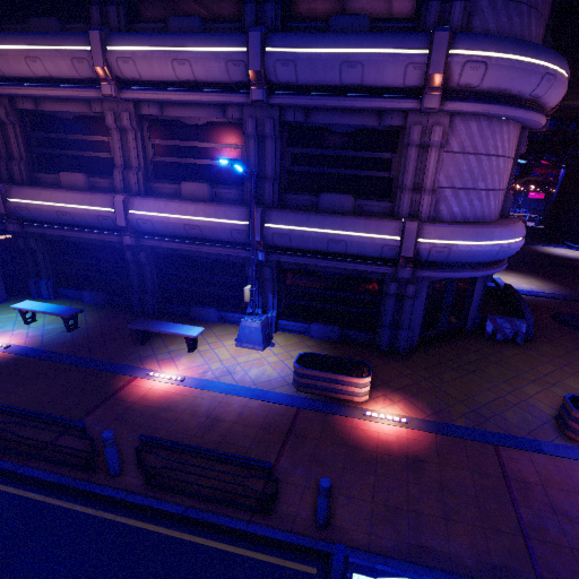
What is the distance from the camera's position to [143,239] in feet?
45.1

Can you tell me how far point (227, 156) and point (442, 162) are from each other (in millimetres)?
7017

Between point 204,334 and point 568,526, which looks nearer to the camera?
point 568,526

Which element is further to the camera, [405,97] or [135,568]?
[405,97]

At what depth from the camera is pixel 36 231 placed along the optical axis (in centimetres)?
1498

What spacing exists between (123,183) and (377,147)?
29.4 ft

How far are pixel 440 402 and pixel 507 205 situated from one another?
7.77 meters

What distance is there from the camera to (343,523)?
21.2ft

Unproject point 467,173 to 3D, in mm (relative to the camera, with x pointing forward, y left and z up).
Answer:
(10838, -5452, 3498)

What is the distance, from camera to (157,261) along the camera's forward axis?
48.7 ft

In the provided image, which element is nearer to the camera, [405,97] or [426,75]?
[426,75]

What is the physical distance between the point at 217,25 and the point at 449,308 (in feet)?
39.3

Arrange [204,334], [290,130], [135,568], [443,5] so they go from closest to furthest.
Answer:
[135,568]
[443,5]
[290,130]
[204,334]

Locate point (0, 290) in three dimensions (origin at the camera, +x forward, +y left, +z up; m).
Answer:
(15.91, 11.77, -0.10)

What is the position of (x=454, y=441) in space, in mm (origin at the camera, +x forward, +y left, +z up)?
(8452, -4093, -3784)

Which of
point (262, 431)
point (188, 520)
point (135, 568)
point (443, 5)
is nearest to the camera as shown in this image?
point (135, 568)

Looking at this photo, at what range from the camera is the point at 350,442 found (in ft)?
27.6

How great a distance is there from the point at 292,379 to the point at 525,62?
1053 cm

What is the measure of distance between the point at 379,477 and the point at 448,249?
264 inches

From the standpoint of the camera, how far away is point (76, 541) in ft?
21.1

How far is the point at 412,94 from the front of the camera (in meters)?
9.96

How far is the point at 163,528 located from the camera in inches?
260

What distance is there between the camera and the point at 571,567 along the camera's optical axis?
5594mm
